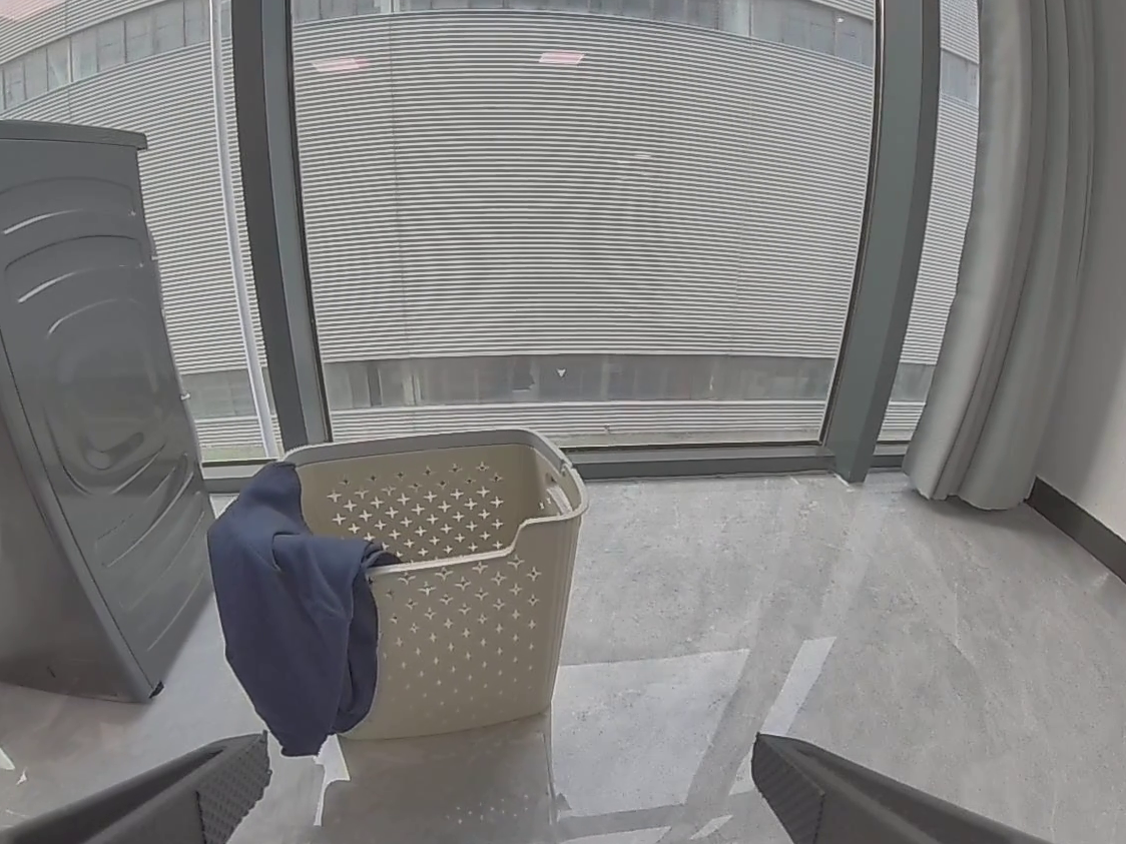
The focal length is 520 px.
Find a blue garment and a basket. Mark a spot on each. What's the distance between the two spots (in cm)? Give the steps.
Blue garment: at (292, 589), depth ~ 47.5 cm
Basket: at (479, 514), depth ~ 79.6 cm
Gap across the image ~ 17.9 cm
Depth gap = 79.6 - 47.5 = 32.1 cm
Total distance = sqrt(gap across the image**2 + depth gap**2) = sqrt(17.9**2 + 32.1**2) = 36.8 cm
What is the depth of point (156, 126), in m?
0.925
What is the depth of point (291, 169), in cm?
98.4
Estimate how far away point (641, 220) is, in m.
1.133
